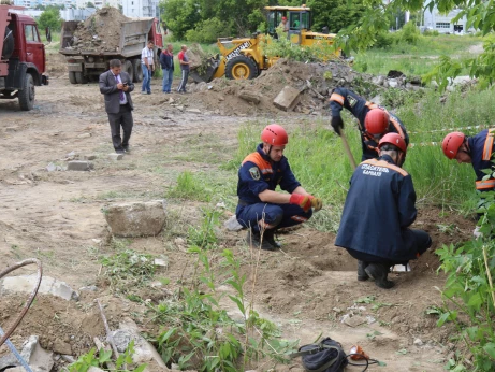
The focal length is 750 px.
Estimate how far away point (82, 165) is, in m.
10.930
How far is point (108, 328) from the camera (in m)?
4.703
